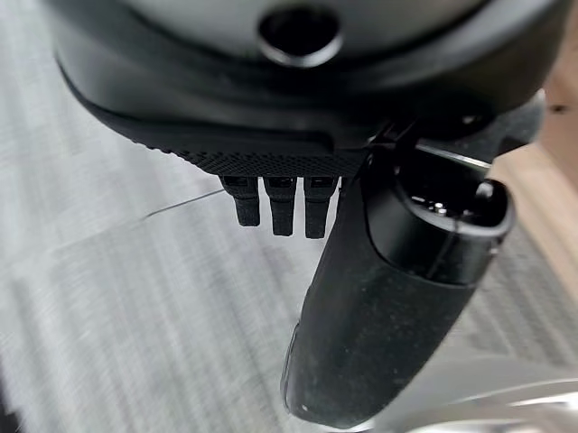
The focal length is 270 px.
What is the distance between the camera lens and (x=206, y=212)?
0.604m

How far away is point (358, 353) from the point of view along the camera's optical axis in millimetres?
71

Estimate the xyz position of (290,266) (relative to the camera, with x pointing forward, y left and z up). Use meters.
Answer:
(0.586, 0.023, -0.084)

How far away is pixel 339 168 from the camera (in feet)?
0.243

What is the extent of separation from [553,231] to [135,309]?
88.2 cm

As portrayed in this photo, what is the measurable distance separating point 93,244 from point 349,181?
2.164 feet

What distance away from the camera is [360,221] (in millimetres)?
62

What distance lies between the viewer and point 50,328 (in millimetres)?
511

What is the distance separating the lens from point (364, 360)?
7.2 cm

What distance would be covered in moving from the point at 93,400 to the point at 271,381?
31.2cm

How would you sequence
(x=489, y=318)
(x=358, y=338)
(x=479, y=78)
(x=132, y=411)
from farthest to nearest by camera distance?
1. (x=489, y=318)
2. (x=132, y=411)
3. (x=358, y=338)
4. (x=479, y=78)

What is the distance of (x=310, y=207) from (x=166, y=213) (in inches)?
21.09

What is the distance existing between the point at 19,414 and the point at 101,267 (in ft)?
0.913

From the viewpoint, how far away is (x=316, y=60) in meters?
0.045

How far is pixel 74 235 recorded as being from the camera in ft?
1.861

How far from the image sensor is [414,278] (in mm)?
57

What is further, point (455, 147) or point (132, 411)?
point (132, 411)

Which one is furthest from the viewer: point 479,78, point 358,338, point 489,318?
point 489,318

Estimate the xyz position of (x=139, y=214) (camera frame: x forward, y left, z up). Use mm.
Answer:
(592, 347, 28)

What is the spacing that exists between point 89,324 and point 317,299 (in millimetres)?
618

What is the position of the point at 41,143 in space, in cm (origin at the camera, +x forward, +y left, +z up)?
(62.1, 58.9, 19.1)

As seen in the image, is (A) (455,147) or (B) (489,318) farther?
(B) (489,318)

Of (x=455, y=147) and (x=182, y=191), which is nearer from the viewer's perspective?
(x=455, y=147)
